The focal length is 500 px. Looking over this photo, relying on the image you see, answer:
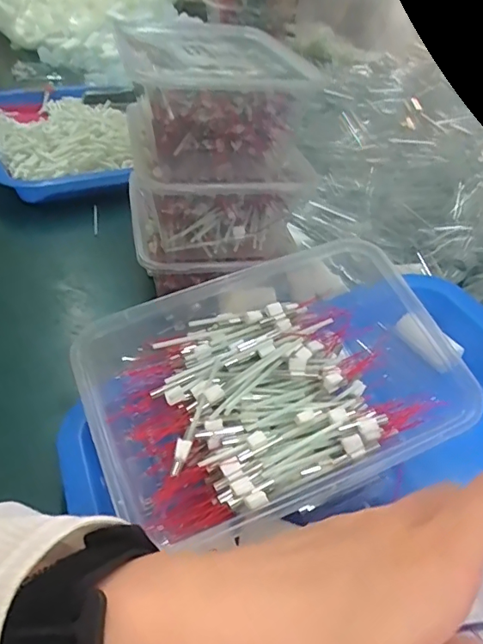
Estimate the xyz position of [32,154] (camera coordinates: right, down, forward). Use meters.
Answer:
(-0.237, -0.189, 0.570)

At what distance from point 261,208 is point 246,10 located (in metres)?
0.815

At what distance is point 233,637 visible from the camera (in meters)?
0.132

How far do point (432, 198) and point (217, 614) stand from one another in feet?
1.537

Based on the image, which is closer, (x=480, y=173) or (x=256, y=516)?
(x=256, y=516)

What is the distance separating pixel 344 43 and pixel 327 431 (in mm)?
1321

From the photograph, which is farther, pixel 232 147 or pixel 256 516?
pixel 232 147

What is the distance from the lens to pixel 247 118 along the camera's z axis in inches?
13.18

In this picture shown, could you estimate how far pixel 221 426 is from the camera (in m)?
0.238

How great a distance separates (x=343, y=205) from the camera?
503 millimetres

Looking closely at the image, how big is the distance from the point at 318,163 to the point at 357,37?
2.699ft

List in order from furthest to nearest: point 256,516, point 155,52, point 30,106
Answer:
1. point 30,106
2. point 155,52
3. point 256,516

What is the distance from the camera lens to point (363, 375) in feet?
0.899

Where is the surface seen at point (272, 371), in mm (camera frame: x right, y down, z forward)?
(15, 25, 254)

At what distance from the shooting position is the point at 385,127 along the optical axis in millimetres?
614

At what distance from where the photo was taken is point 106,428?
23.4cm

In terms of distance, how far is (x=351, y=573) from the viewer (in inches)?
5.71

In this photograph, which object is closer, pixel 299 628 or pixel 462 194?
pixel 299 628

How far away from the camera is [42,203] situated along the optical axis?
1.704 ft

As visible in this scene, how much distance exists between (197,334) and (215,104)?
163 millimetres

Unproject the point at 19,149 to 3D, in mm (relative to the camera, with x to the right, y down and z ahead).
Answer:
(-256, -199, 581)

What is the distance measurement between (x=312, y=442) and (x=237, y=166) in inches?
8.46

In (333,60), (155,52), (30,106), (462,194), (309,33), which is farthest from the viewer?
(309,33)
